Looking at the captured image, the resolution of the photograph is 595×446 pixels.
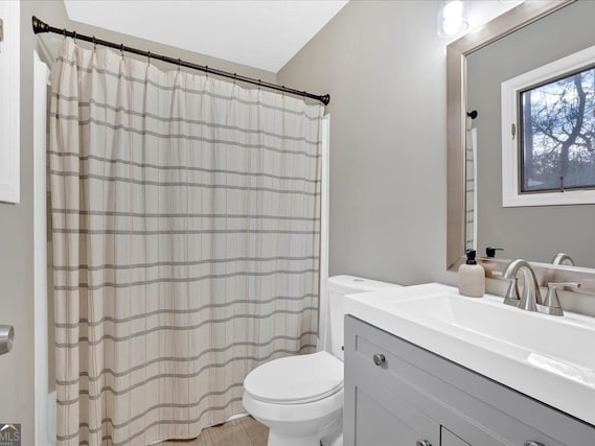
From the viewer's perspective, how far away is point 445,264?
4.36 ft

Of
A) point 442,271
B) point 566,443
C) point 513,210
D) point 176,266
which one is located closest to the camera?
point 566,443

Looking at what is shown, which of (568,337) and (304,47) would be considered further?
(304,47)

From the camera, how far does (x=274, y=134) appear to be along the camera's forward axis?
191cm

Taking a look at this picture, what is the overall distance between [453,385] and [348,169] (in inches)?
54.3

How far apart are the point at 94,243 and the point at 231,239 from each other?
0.69 meters

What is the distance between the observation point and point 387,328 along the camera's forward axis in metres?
0.92

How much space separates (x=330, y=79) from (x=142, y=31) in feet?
4.64

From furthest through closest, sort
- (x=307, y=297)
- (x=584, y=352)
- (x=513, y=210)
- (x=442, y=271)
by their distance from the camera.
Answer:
(x=307, y=297) → (x=442, y=271) → (x=513, y=210) → (x=584, y=352)

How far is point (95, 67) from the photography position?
1387 mm

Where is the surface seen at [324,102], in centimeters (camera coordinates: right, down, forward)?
(19, -85, 209)

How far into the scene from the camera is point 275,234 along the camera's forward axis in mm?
1914

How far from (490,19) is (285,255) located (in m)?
1.53

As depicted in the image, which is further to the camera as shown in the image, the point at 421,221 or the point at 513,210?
the point at 421,221

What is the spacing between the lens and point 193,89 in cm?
163

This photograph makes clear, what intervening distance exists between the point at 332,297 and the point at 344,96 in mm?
1270

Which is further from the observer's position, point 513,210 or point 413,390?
point 513,210

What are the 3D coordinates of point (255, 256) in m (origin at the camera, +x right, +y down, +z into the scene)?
(-0.27, 0.21, 1.86)

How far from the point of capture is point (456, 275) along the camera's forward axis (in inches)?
50.6

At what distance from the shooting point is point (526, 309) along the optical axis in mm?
956

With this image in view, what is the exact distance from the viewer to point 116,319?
143 cm

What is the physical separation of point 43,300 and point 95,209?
48cm

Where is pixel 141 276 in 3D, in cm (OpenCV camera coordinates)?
(-81, 28, 151)
